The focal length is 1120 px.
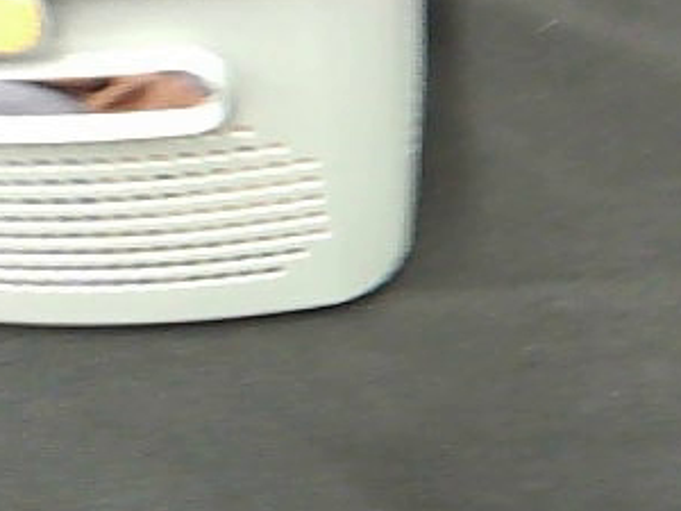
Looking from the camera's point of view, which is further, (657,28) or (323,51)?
(657,28)

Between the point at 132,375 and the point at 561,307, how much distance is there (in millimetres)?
184

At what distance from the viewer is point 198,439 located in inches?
17.76

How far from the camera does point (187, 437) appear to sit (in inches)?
17.81

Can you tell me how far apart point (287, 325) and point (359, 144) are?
0.106 m

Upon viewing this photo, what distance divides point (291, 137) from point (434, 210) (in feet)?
0.450

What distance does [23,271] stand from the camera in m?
0.457

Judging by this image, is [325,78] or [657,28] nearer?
[325,78]

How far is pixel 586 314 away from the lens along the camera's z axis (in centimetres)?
47.4

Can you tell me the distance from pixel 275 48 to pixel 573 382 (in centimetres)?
18.8

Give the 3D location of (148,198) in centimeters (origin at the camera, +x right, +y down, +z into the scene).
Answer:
(-7.1, -2.1, 41.9)

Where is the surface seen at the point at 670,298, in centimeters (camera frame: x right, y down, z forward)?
(14.2, 1.8, 47.5)

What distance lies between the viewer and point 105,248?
0.442 m

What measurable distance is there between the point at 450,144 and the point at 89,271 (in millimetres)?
189

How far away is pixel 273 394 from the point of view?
462 millimetres

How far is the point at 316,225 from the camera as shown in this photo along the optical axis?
43.6 cm

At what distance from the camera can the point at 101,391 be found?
18.50 inches

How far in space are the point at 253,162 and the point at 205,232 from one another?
0.044 m

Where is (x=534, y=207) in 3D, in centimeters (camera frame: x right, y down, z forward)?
(9.0, -2.2, 51.4)

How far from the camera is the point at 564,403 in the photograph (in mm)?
447

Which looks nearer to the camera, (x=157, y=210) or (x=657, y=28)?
(x=157, y=210)
